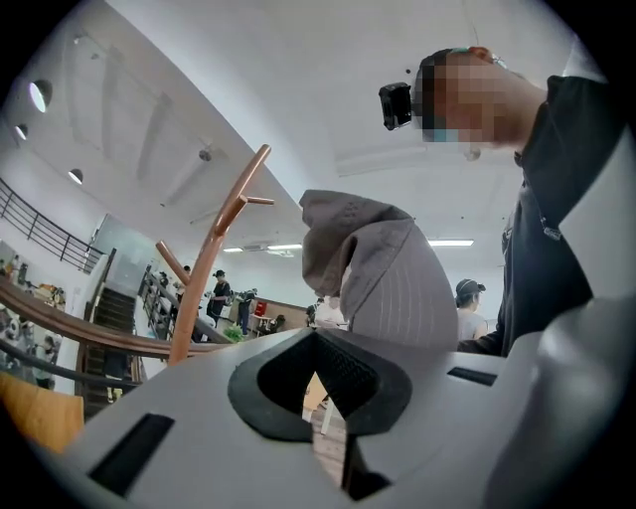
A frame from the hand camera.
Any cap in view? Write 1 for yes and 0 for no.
1
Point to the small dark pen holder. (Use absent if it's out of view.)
absent
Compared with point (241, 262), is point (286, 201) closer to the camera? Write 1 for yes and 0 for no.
1
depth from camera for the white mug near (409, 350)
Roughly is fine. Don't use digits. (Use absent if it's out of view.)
absent
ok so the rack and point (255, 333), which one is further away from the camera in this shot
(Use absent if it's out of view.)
Point (255, 333)
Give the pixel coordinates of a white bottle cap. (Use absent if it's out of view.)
absent
